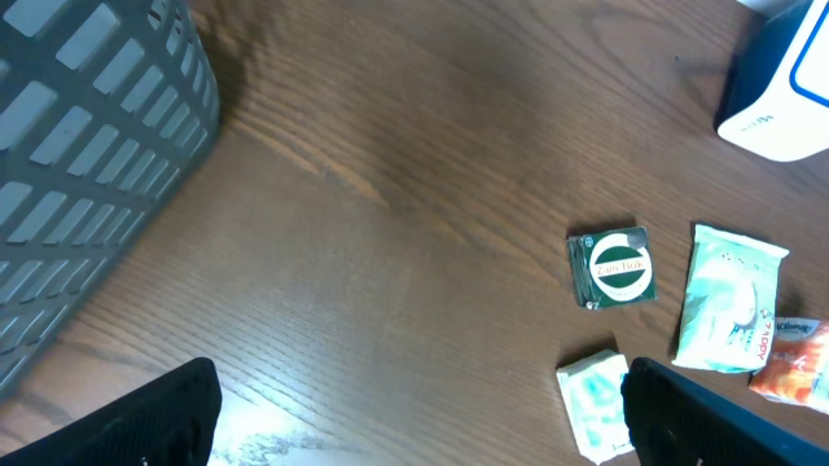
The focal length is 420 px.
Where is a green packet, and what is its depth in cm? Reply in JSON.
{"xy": [612, 264], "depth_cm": 34.4}
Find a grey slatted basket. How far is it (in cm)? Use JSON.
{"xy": [110, 91], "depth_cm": 18.3}
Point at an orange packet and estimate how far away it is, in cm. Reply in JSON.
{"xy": [793, 377], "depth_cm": 34.6}
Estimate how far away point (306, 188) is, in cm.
33.8
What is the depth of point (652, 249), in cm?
38.1
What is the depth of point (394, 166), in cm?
35.1
